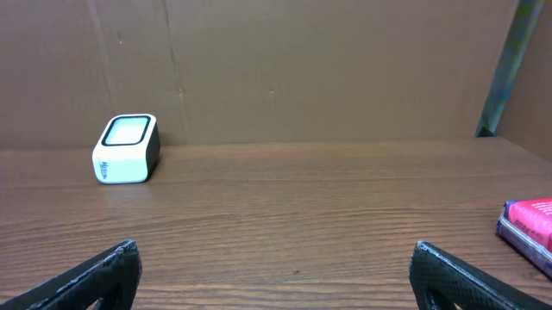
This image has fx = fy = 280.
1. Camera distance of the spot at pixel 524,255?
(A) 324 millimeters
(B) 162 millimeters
(A) 324 millimeters
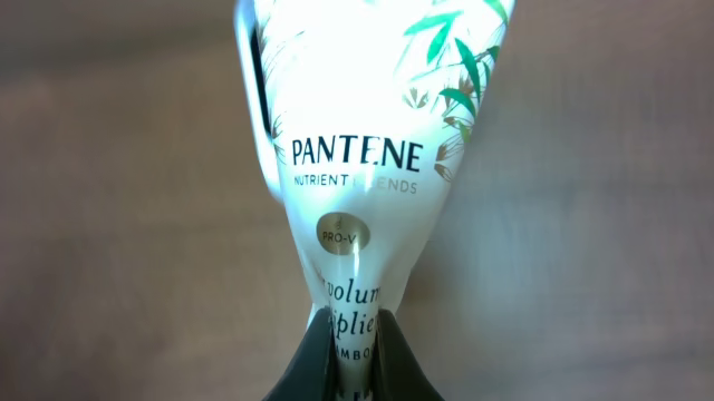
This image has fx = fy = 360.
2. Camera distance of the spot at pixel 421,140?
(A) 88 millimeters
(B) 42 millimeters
(A) 88 millimeters
